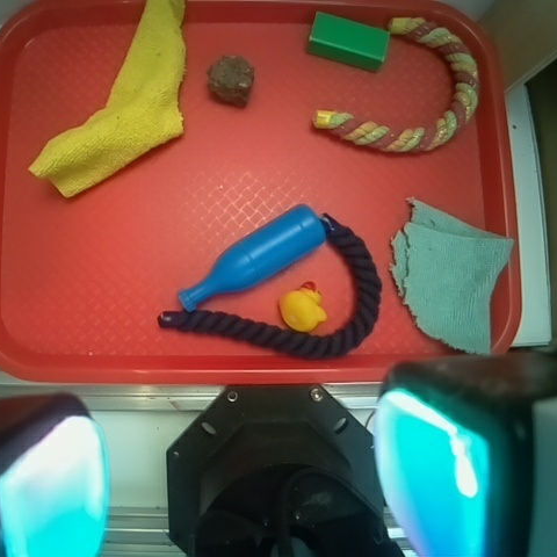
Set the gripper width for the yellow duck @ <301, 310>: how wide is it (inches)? 1.2 in
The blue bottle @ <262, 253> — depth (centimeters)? 26.4 cm
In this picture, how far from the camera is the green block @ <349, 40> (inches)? 11.5 in
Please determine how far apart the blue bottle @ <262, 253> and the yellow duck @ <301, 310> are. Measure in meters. 0.048 m
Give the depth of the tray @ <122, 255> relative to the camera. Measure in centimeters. 28.9 cm
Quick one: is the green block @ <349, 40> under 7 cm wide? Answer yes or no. yes
